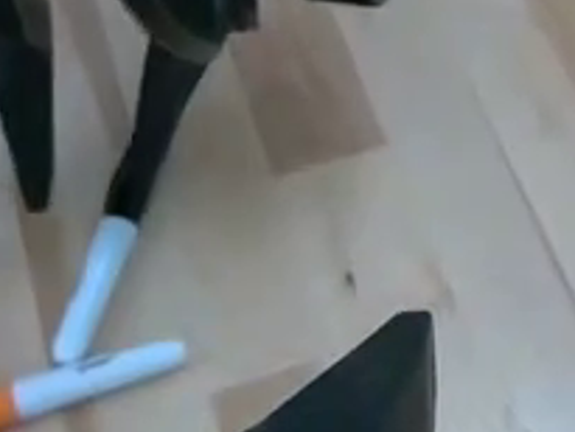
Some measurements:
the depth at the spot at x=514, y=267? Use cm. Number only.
33.2
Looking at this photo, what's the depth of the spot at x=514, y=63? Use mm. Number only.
380
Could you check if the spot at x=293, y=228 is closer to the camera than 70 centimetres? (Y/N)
Y
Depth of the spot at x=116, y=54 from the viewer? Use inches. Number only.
14.8
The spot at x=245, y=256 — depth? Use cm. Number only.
33.4
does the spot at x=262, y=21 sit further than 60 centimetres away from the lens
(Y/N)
N
